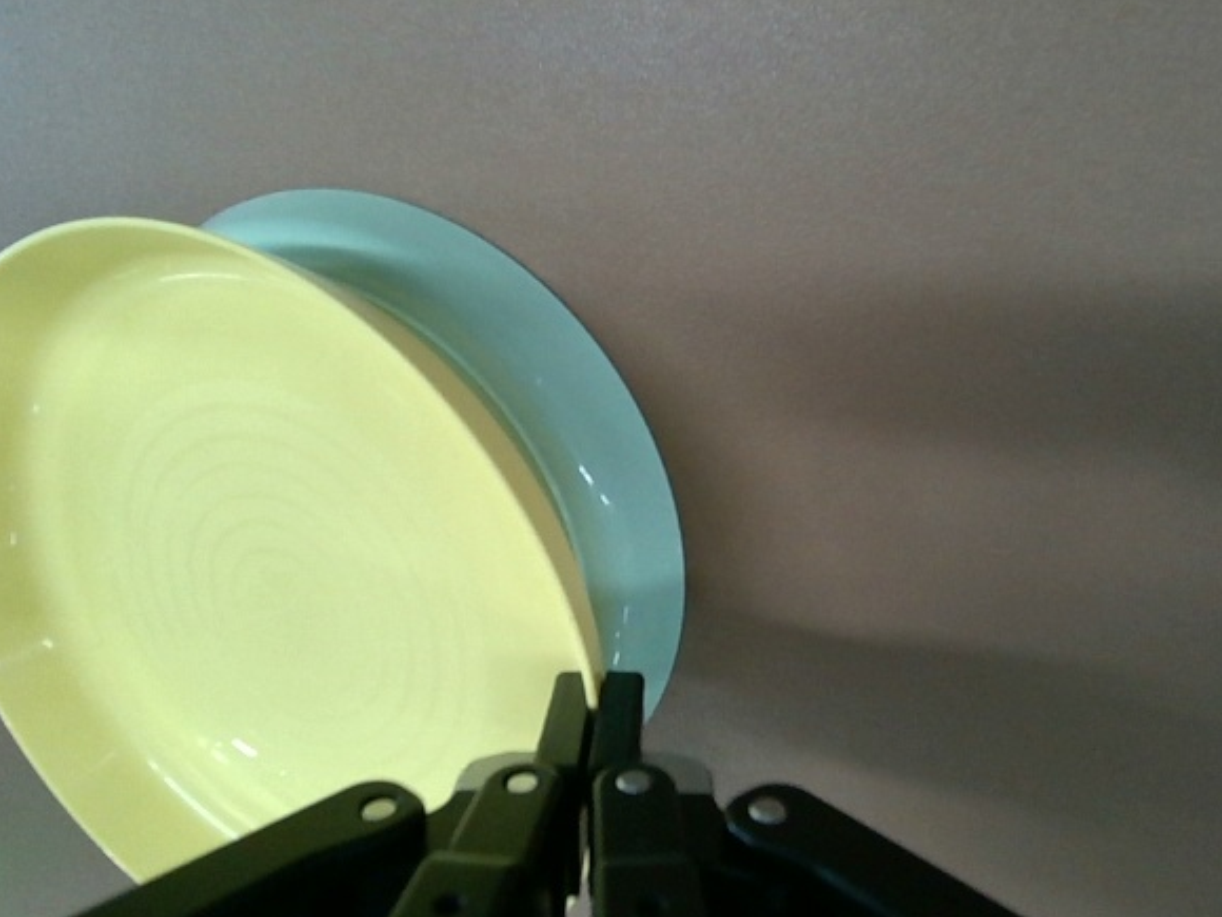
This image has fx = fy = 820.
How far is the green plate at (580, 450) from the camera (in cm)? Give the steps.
True size ~ 13.2 cm
Edge pixels: (315, 190), (685, 597)
Apparent size = sqrt((685 - 315)**2 + (597 - 190)**2) = 550 px
Distance = focal length * true size / apparent size = 820 * 13.2 / 550 = 19.7 cm
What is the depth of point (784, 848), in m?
0.102
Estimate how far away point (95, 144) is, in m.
0.215
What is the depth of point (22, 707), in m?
0.211
